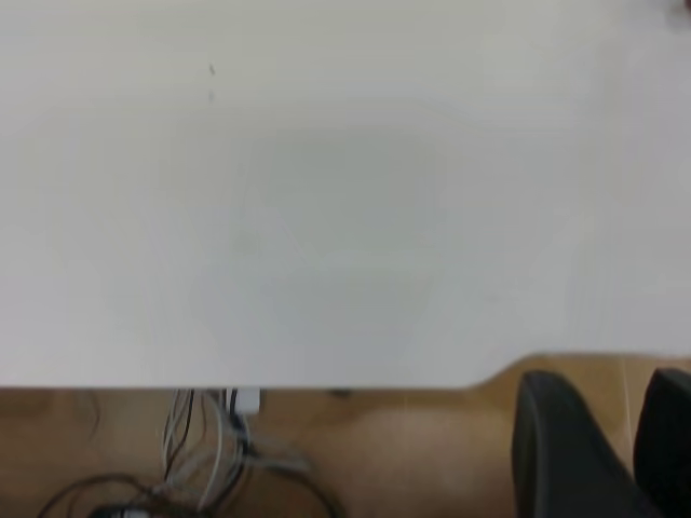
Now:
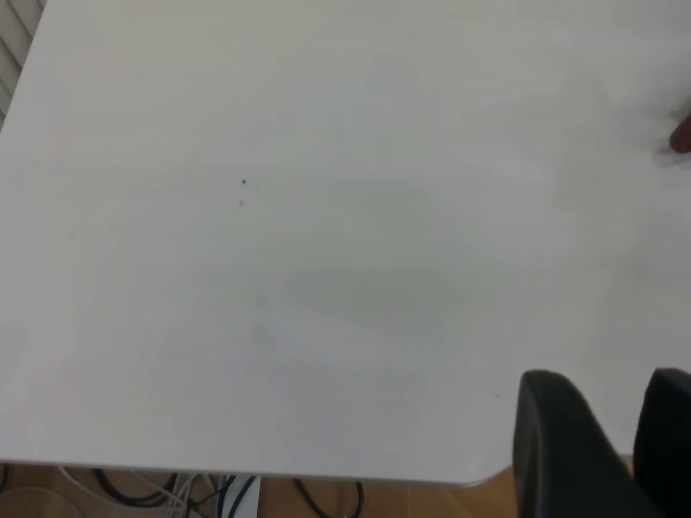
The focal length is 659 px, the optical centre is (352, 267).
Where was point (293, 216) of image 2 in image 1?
[269, 107]
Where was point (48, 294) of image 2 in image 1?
[13, 206]
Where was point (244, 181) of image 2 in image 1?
[212, 70]
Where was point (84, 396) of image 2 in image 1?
[67, 314]
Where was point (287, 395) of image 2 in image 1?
[276, 304]
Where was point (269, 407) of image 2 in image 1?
[258, 317]
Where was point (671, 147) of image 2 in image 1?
[684, 7]
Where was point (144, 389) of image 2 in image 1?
[127, 304]
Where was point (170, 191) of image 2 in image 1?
[131, 83]
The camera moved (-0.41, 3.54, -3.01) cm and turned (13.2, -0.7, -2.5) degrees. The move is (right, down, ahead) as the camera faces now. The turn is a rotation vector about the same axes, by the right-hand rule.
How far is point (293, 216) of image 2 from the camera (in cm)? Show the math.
Same point in image 1: (269, 107)
Lens distortion: small
With the camera's turn undone = (269, 107) rotated by (-13.2, 0.7, 2.5) degrees = (283, 259)
Shift in y = 259 - 216 = 43 px
Pixels from centre = 259 - 267 = -8 px
Depth = (focal length × move down - pixels from centre × move ahead) / shift = (659 × 3.54 - (-8) × (-3.01)) / 43 = (2332.86 - 24.08) / 43 = 2308.78 / 43 = 53.7 cm
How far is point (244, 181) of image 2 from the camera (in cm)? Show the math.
Same point in image 1: (212, 70)
Lens distortion: small
With the camera's turn undone = (212, 70) rotated by (-13.2, 0.7, 2.5) degrees = (231, 222)
Shift in y = 222 - 181 = 41 px
Pixels from centre = 222 - 267 = -45 px
Depth = (focal length × move down - pixels from centre × move ahead) / shift = (659 × 3.54 - (-45) × (-3.01)) / 41 = (2332.86 - 135.45) / 41 = 2197.41 / 41 = 53.6 cm
